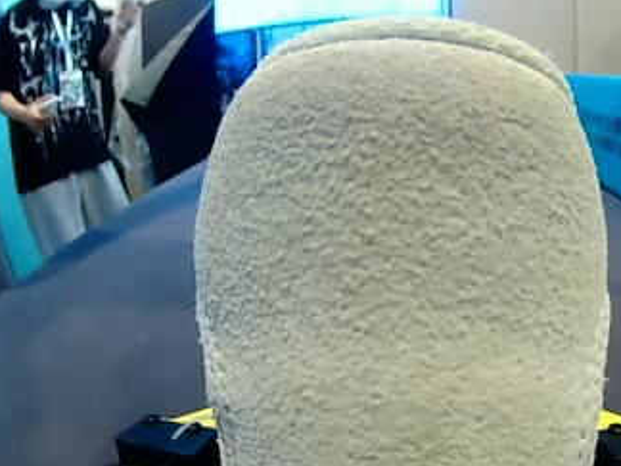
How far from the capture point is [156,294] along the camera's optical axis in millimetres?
280

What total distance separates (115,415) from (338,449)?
0.536 feet

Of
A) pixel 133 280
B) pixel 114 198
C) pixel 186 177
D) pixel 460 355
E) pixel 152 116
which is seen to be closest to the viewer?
pixel 460 355

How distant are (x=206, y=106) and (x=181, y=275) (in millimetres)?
1926

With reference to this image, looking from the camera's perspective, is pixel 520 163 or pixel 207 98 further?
pixel 207 98

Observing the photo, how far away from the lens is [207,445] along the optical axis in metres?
0.077

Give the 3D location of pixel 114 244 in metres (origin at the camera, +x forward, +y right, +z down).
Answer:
(0.396, -0.212, 0.010)

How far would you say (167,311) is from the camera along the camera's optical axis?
256 mm

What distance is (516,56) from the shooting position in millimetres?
59

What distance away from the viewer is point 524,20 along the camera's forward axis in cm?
154.9

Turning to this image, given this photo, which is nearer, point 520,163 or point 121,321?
point 520,163

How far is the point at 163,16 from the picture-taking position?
7.201ft

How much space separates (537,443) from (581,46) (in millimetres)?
2151

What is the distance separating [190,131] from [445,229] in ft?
7.034

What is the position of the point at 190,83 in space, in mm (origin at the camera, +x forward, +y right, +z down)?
(1900, -638, -745)

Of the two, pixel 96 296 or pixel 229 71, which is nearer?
pixel 96 296

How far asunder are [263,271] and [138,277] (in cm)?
28.5

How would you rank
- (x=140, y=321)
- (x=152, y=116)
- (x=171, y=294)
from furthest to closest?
(x=152, y=116) → (x=171, y=294) → (x=140, y=321)

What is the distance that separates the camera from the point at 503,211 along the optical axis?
53mm

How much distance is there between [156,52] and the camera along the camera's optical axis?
2.279m

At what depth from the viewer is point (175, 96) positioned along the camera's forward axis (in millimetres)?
1851

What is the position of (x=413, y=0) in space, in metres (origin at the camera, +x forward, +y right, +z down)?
(1.548, 0.398, -1.042)
